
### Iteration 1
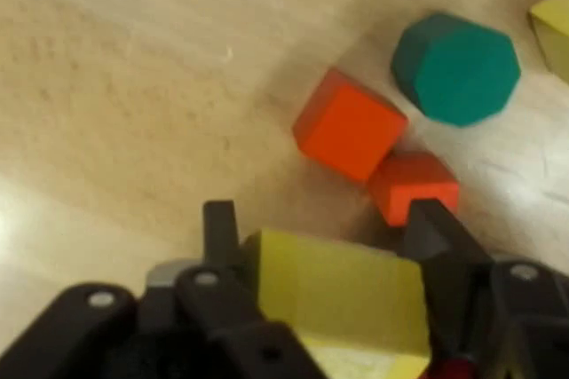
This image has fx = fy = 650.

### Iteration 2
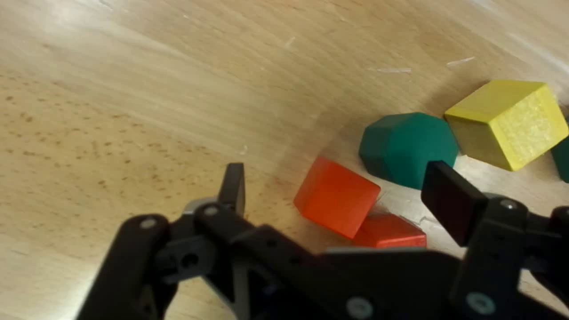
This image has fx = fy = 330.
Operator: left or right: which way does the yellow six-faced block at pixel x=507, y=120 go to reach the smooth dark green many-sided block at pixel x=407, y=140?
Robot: Left
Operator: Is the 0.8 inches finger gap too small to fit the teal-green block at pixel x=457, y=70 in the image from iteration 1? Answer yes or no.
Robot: Yes
